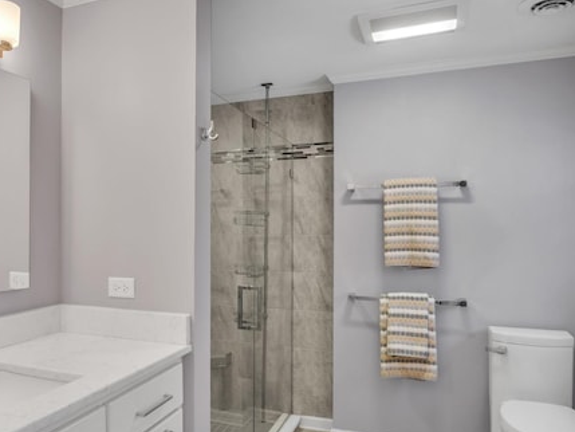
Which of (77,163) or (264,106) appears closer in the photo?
(77,163)

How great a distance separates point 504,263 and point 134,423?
2327mm

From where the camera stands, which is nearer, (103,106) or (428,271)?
(103,106)

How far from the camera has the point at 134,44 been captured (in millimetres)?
1967

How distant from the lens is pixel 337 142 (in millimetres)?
3224

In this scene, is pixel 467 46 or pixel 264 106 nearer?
pixel 467 46

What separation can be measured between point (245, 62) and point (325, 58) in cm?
49

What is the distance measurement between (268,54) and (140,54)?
1021 mm

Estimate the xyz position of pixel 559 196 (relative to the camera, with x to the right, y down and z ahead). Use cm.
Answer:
(156, -11, 289)

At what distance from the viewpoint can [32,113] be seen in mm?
1920

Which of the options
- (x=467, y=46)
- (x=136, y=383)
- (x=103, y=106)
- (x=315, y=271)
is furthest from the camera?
(x=315, y=271)

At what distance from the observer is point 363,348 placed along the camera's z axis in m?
3.16

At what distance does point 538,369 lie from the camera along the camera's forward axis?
2705 mm

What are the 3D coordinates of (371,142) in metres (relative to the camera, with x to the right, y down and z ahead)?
(0.54, -0.48, 3.17)

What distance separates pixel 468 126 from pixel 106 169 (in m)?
2.18

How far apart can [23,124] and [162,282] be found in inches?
34.5

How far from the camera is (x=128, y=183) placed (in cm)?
195

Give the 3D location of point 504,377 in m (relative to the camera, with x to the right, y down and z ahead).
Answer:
(1.21, 0.91, 2.77)

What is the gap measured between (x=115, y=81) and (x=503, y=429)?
8.22 feet

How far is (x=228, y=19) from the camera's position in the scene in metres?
2.34

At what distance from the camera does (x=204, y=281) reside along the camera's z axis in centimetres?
196

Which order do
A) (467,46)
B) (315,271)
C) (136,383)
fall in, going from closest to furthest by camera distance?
(136,383) < (467,46) < (315,271)

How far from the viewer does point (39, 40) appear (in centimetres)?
196
